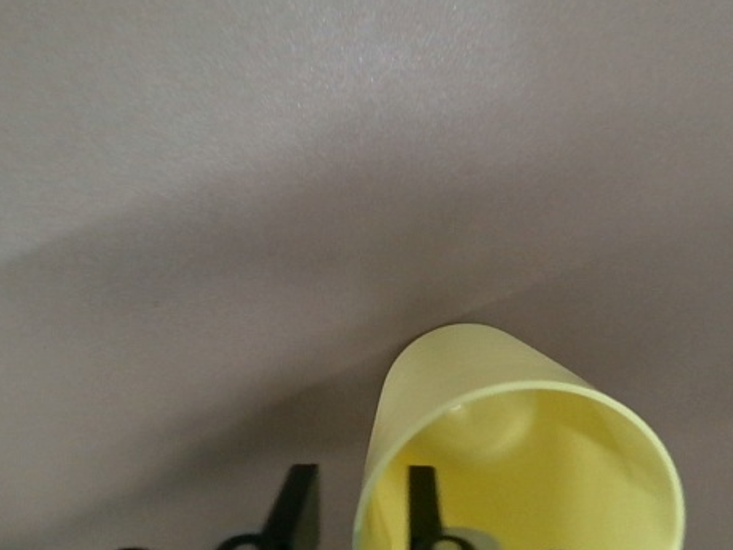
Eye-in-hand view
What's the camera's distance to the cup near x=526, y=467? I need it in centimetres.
Approx. 20.0 centimetres.
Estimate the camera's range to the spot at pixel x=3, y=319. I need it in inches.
Approx. 7.8 inches.
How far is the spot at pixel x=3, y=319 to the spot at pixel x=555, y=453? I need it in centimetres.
Approx. 17.7 centimetres.
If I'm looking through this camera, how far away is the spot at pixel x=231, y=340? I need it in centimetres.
Approx. 20.1 centimetres.
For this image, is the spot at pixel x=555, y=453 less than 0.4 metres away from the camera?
Yes.
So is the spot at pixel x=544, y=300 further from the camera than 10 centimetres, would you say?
Yes.
